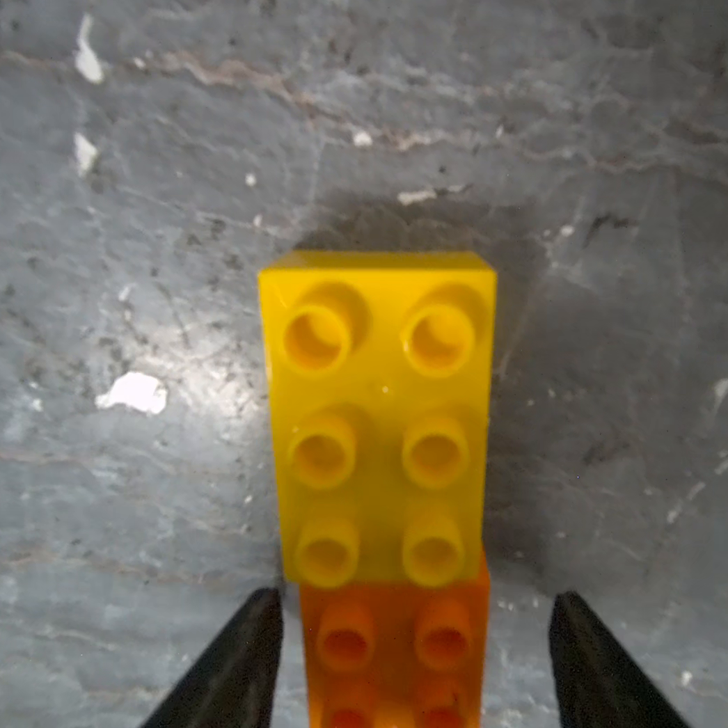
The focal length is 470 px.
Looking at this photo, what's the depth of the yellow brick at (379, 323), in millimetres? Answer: About 64 millimeters
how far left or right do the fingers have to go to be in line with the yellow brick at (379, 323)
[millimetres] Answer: Left 7 millimeters
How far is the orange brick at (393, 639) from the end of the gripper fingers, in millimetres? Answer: About 16 millimeters
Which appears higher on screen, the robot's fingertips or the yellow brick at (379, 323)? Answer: The yellow brick at (379, 323)
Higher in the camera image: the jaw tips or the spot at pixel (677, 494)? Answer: The spot at pixel (677, 494)
